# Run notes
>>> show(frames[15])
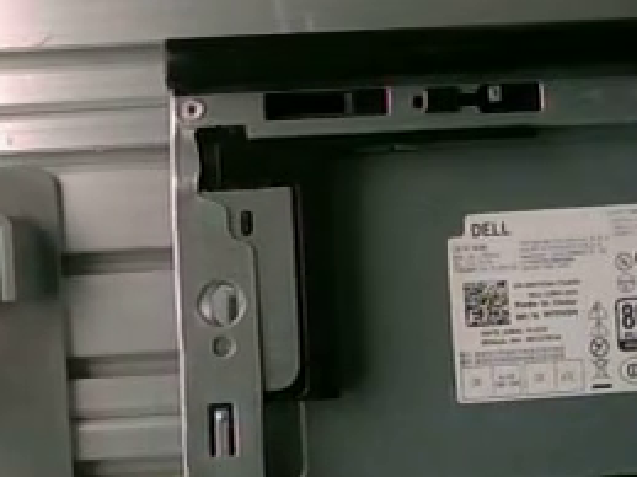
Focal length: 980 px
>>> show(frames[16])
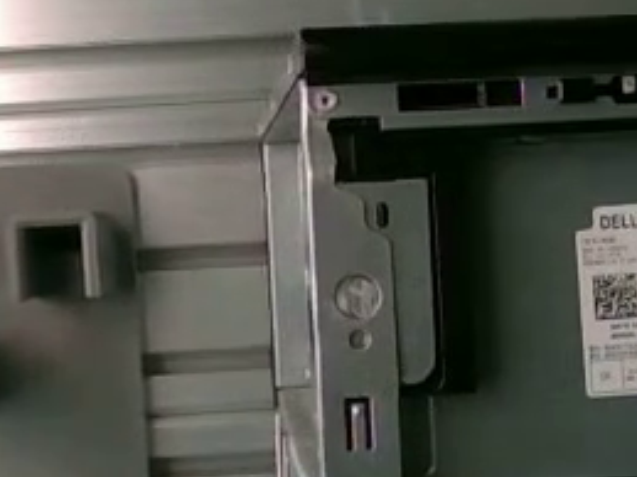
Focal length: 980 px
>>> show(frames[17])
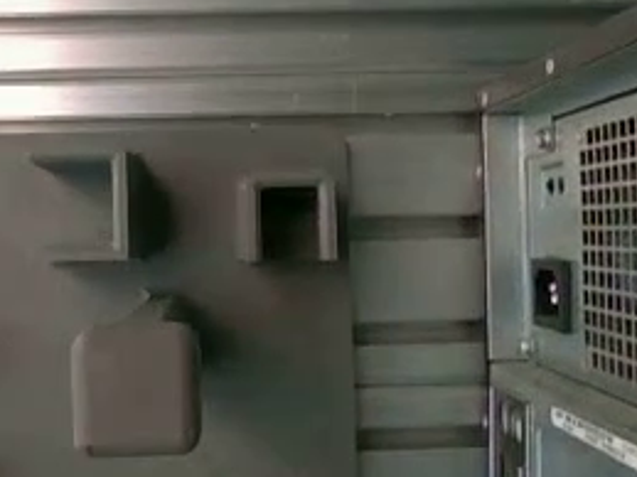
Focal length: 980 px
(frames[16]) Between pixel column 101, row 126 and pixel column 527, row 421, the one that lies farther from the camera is pixel column 101, row 126.
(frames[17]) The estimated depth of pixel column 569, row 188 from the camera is 0.325 metres.
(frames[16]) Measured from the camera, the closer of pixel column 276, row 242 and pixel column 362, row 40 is pixel column 362, row 40.
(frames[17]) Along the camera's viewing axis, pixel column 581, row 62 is 0.268 metres out.
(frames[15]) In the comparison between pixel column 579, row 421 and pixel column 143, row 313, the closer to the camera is pixel column 579, row 421.
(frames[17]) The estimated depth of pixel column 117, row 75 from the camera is 0.364 metres.
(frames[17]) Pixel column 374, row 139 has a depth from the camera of 0.374 metres.
